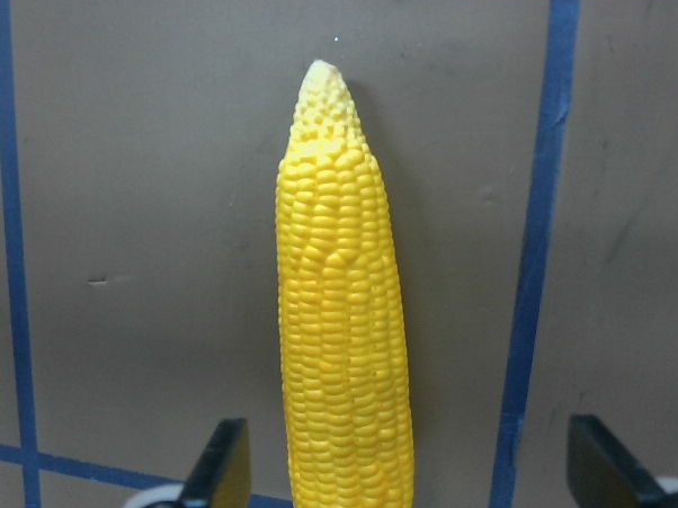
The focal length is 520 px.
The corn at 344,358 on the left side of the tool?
Yes.

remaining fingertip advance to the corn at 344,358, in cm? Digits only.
2.0

